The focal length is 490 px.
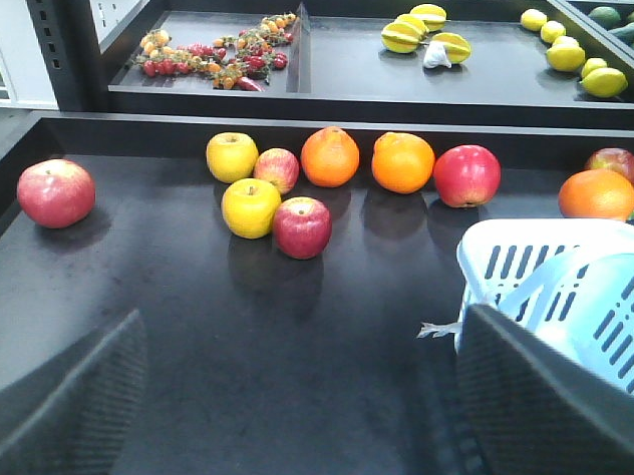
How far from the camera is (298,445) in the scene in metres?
0.458

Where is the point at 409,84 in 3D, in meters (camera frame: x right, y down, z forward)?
(0.205, -0.338, 1.087)

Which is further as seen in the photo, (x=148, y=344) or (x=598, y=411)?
(x=148, y=344)

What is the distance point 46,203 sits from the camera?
24.41 inches

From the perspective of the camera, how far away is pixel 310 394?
0.498m

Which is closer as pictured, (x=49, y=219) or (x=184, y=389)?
(x=184, y=389)

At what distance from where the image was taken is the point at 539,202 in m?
0.775

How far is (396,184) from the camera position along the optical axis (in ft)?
2.421

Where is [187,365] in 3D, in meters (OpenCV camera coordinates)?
(-0.134, 0.132, 0.515)

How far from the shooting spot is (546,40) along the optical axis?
1304 millimetres

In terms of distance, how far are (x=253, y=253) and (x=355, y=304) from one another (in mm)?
154

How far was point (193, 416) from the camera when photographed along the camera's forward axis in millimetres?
473

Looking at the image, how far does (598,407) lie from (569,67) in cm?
126.7

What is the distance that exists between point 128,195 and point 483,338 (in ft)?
2.295

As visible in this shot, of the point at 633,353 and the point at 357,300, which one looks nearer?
the point at 633,353

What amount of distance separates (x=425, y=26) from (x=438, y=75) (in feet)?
0.654

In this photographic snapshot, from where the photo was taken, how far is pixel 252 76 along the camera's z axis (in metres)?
1.080

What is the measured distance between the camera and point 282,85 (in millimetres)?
1064

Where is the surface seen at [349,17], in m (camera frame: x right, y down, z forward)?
(0.095, -0.642, 1.424)

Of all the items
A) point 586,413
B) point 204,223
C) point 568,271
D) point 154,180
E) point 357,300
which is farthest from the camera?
point 154,180

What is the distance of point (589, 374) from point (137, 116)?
2.615ft

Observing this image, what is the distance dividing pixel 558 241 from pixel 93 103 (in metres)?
0.727

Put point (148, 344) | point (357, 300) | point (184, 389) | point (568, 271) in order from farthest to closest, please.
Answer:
1. point (357, 300)
2. point (148, 344)
3. point (184, 389)
4. point (568, 271)
